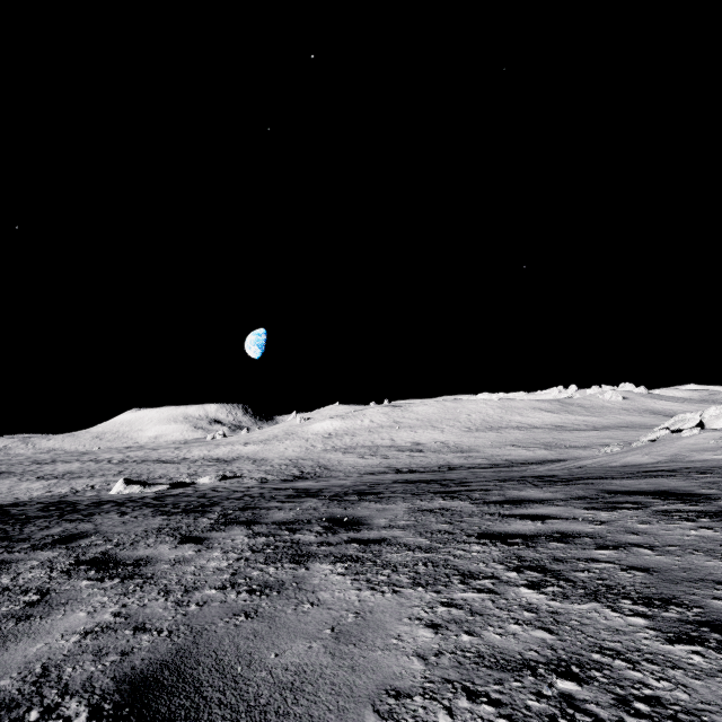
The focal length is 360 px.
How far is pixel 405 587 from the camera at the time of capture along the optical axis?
2.32 m

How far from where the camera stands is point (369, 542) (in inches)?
144

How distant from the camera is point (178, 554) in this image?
3.77 metres

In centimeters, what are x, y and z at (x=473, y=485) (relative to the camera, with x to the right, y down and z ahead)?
(252, 279, 809)

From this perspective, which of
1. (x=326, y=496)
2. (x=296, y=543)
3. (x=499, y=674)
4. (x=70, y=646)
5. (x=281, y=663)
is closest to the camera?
(x=499, y=674)

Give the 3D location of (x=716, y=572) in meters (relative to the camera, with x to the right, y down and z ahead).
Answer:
(2.09, 1.24, 2.12)

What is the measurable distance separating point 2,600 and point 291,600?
2295 mm

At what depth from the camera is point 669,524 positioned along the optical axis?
3.32 m

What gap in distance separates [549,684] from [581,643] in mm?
349

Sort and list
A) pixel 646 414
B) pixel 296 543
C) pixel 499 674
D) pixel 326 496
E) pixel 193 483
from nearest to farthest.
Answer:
pixel 499 674 < pixel 296 543 < pixel 326 496 < pixel 193 483 < pixel 646 414

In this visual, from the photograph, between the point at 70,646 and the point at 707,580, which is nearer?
the point at 70,646

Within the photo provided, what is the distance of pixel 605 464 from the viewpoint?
32.3 feet

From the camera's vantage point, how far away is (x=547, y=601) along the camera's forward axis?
1924 millimetres

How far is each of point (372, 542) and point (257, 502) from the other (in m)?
6.17

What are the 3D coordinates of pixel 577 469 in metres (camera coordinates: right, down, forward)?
(5.70, 2.87, 9.53)

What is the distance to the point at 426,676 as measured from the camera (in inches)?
54.0

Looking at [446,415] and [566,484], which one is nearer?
[566,484]

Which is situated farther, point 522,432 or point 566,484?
point 522,432

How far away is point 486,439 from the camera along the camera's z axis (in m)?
50.7

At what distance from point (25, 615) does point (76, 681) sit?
131cm

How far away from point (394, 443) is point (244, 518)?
5066 centimetres

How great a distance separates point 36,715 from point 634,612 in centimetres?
254

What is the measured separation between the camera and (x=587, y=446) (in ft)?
130
